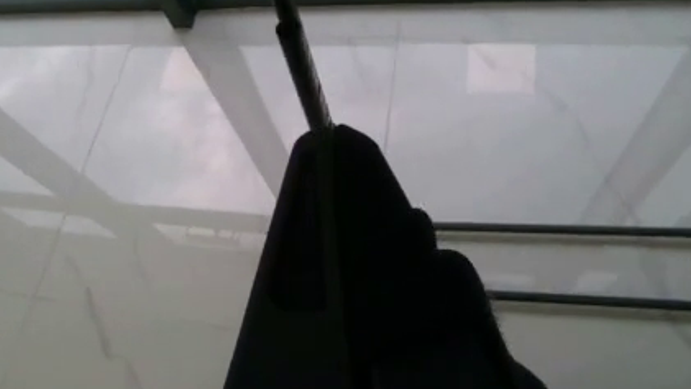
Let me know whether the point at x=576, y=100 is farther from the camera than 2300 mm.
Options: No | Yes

No

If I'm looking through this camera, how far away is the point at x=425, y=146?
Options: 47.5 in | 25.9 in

47.5 in

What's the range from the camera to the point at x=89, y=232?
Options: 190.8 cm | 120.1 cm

120.1 cm

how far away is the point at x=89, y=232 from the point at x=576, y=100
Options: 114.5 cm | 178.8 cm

114.5 cm

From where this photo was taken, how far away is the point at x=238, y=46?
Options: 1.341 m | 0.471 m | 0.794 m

1.341 m

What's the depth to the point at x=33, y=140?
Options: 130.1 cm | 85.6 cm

130.1 cm

